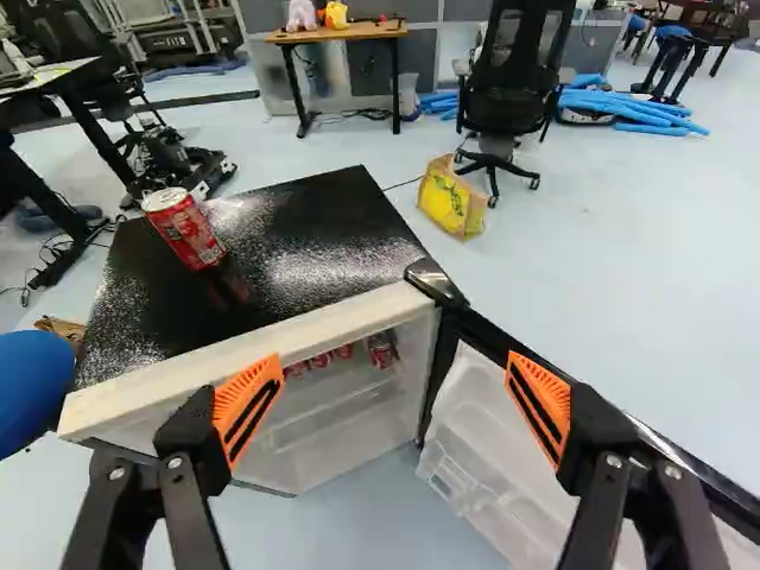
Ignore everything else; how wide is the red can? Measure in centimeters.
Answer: 6.0 cm
